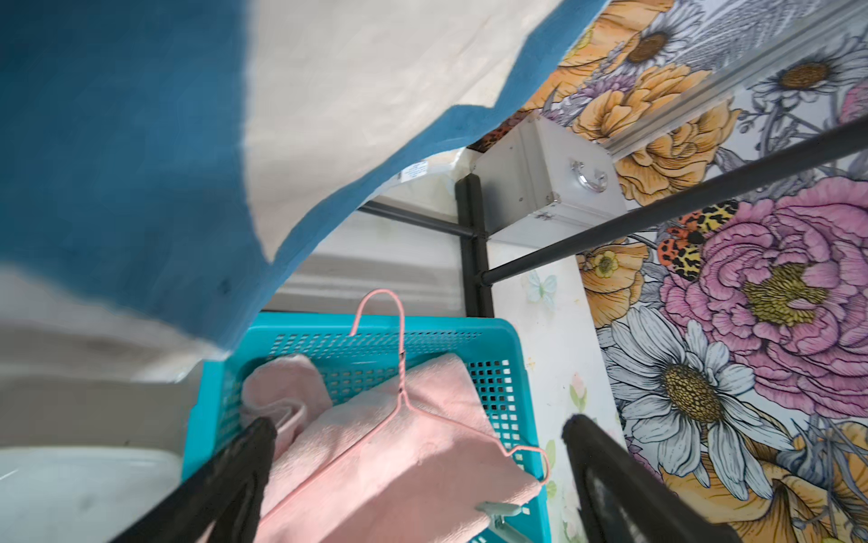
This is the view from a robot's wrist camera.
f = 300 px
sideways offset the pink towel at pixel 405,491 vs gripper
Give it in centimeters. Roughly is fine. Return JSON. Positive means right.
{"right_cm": -2}
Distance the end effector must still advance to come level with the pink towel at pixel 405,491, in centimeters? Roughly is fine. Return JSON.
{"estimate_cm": 12}
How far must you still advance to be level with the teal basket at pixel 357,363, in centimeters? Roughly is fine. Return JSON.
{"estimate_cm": 23}
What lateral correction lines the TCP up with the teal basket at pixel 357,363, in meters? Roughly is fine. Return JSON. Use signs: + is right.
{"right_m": -0.09}
